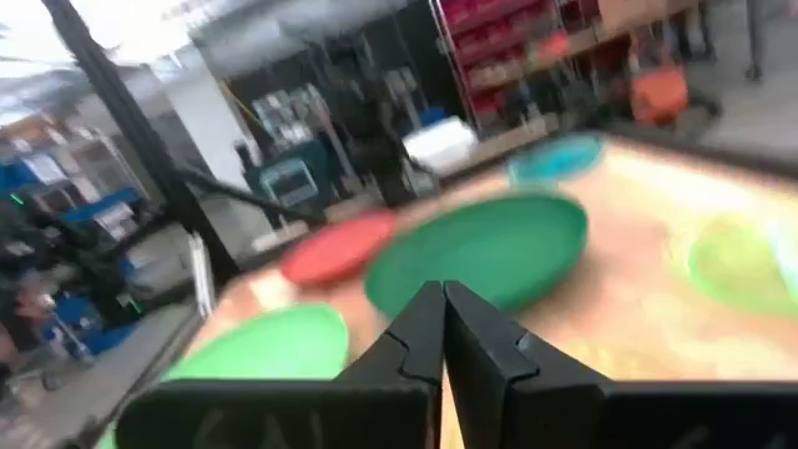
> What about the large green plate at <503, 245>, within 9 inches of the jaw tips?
No.
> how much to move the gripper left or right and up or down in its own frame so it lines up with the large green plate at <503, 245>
4.3 inches right, 5.0 inches down.
